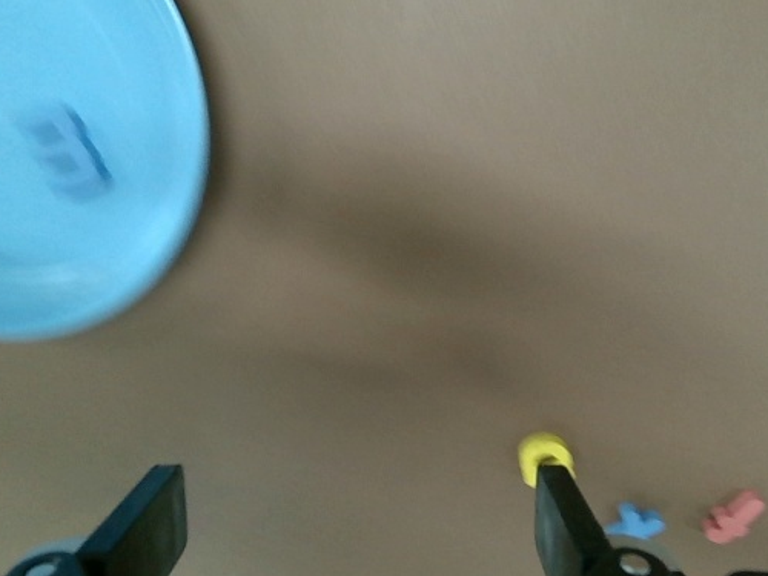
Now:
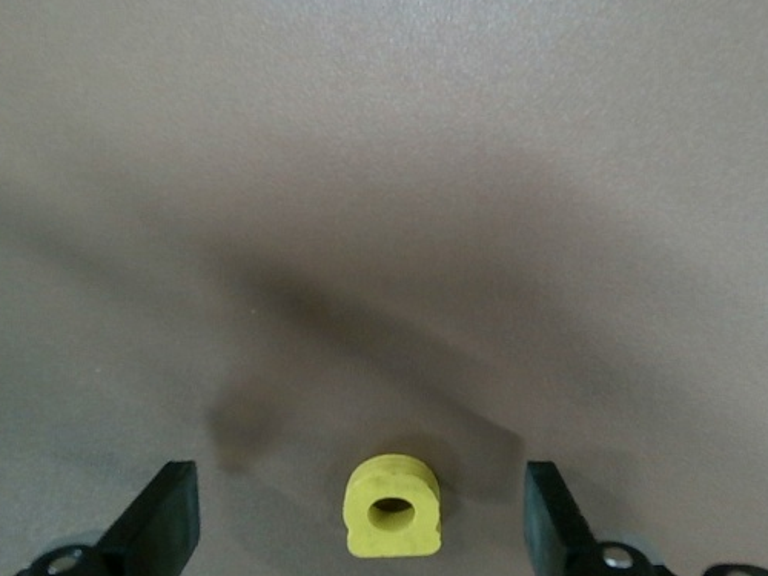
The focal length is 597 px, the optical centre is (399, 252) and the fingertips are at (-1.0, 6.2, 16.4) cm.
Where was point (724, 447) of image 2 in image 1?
[724, 402]
